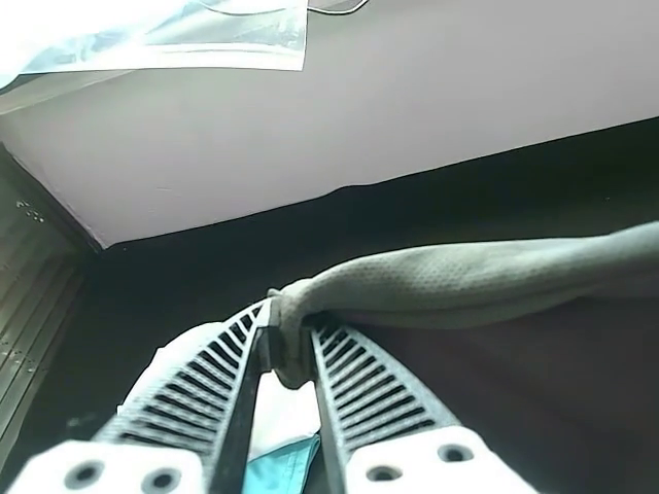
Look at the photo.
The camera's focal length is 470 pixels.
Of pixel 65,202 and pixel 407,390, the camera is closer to pixel 407,390.
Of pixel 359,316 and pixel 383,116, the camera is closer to pixel 359,316.
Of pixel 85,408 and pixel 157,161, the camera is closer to pixel 85,408.
